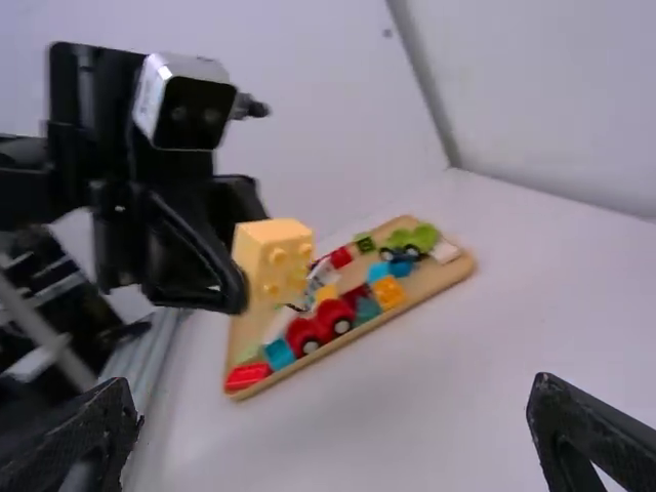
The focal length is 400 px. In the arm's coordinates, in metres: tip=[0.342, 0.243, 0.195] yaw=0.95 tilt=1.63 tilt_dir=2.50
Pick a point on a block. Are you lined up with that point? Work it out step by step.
Block: at (273, 259)
Going straight down, the gripper lands: below the image
Error right in the image ≈ -0.026 m
Error up in the image ≈ 0.091 m
Image right, in the arm's axes = (cos(yaw), sin(yaw)) = (cos(0.95), sin(0.95)) = (0.582, 0.813)
Image up, in the arm's axes = (-sin(yaw), cos(yaw)) = (-0.813, 0.582)
Move = error right × image right + error up × image up = -0.026 × (0.582, 0.813) + 0.091 × (-0.813, 0.582) = (-0.089, 0.032) m
Goal = tip + move = (0.342, 0.243) + (-0.089, 0.032) = (0.253, 0.275) m
Length of the move = √((-0.089)² + 0.032²) = 0.095 m
Lined up (within 0.02 m)? 0.095 ≥ 0.02, so no
